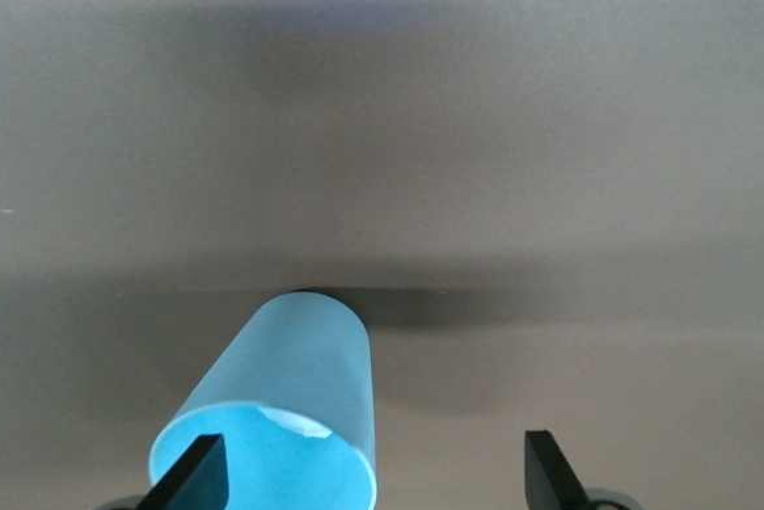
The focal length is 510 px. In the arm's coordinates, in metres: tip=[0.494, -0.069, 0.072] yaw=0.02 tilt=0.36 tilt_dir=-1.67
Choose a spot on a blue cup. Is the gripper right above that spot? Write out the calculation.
Blue cup: at (286, 395)
Going straight down, the gripper lands at: (392, 306)
Error right in the image ≈ -0.028 m
Error up in the image ≈ 0.018 m, after correcting for the viewing angle (in raw pixels, the point is below the landing spot)
Image right, in the arm's axes = (cos(yaw), sin(yaw)) = (cos(0.02), sin(0.02)) = (1.000, 0.020)
Image up, in the arm's axes = (-sin(yaw), cos(yaw)) = (-0.020, 1.000)
Move = error right · image right + error up · image up = -0.028 · (1.000, 0.020) + 0.018 · (-0.020, 1.000) = (-0.028, 0.017) m
Target = tip + move = (0.494, -0.069) + (-0.028, 0.017) = (0.466, -0.052) m
Distance to move = √((-0.028)² + 0.017²) = 0.033 m
Lined up (within 0.02 m)? 0.033 ≥ 0.02, so no
